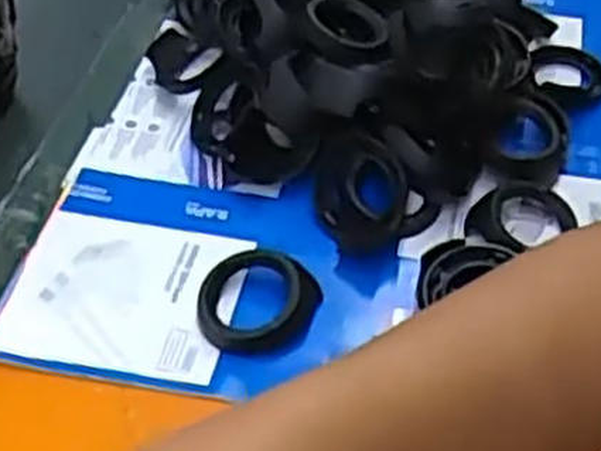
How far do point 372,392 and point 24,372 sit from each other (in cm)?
26.6

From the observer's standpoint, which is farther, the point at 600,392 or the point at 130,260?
the point at 130,260

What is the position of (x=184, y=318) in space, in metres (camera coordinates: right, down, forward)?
(-0.061, 0.049, 0.563)

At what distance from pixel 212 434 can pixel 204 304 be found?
242 millimetres

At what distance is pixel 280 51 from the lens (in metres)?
0.65

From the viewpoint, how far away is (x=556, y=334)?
1.177 feet

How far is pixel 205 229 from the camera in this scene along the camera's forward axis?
2.004ft

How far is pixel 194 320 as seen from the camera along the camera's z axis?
0.56 m

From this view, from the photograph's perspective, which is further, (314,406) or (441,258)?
(441,258)

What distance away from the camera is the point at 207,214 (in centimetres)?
61.9

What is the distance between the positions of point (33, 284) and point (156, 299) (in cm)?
6.8

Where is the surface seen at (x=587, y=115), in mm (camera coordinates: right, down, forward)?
(194, -74, 669)

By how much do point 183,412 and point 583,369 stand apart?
229mm

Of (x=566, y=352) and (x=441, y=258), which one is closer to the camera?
(x=566, y=352)

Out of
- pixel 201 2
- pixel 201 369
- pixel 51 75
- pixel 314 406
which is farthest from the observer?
pixel 51 75

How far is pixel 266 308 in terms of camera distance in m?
0.57

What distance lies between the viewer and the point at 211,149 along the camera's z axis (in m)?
0.64

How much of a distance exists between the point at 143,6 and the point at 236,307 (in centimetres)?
30.1

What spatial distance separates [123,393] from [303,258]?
12.8cm

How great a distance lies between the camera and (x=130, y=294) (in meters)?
0.57

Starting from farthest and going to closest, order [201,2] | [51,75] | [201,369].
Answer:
[51,75] > [201,2] > [201,369]

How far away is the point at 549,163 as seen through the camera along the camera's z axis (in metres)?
0.61

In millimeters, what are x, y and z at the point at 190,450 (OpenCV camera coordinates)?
(-32, 67, 316)
